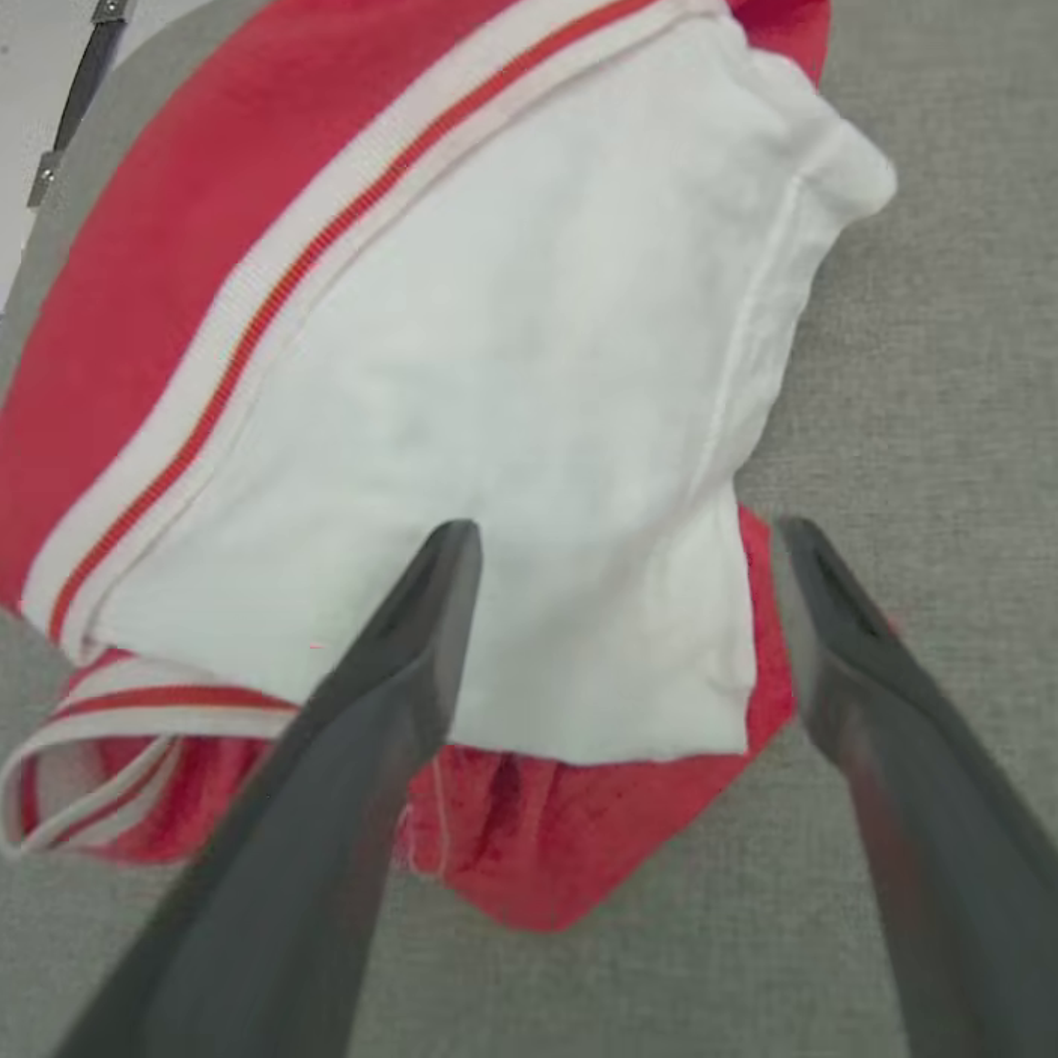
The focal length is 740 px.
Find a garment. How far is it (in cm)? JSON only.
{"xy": [474, 209], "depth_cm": 11.6}
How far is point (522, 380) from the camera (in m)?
0.12
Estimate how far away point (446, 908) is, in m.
0.14
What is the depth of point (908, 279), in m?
0.17
